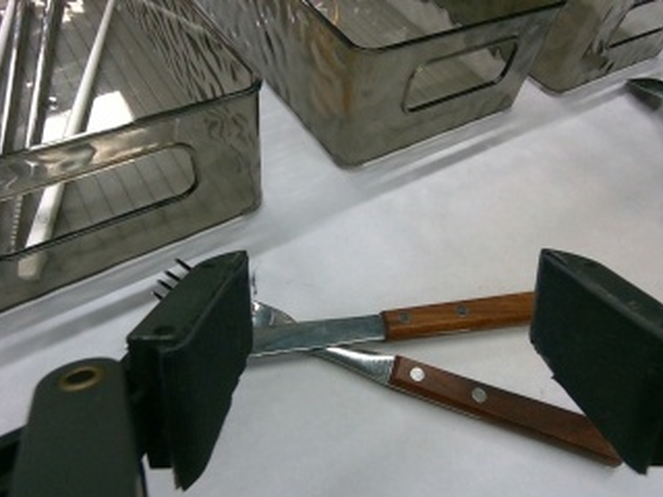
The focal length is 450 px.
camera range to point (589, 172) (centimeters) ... 28.2
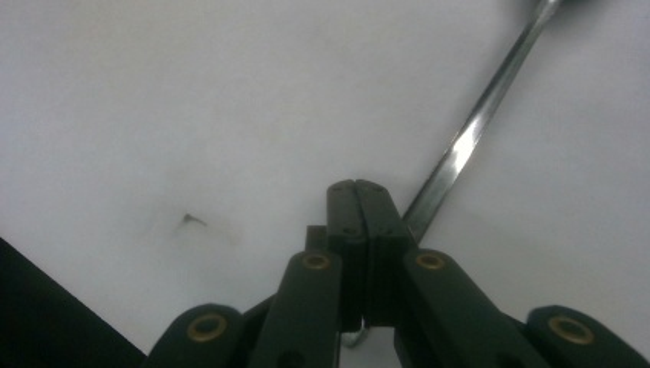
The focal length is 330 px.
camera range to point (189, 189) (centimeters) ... 12.4
